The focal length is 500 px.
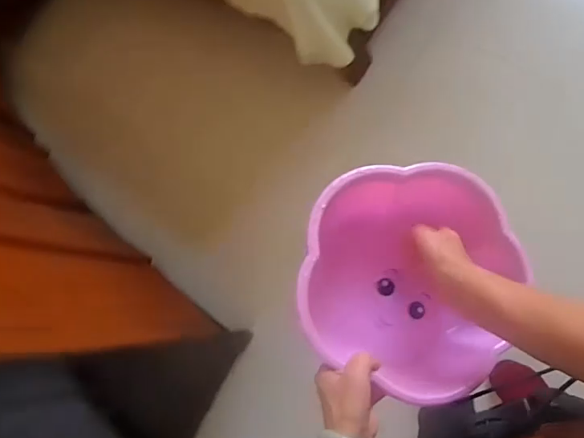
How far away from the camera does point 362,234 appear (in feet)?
1.977

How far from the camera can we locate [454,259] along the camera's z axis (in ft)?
1.612

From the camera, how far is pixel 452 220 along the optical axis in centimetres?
56.0

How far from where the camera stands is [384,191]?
1.907ft

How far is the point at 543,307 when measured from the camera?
37.3 centimetres

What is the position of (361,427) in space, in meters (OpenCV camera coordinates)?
(0.057, 0.199, 0.441)

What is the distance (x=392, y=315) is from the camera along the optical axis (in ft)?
1.980

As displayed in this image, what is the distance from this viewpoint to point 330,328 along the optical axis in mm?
587

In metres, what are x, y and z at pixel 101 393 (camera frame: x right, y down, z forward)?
(-0.542, 0.465, 1.215)

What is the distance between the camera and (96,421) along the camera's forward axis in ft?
3.909

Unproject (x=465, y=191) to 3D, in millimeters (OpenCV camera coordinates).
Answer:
(201, -32, 548)

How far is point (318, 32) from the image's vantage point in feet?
3.448
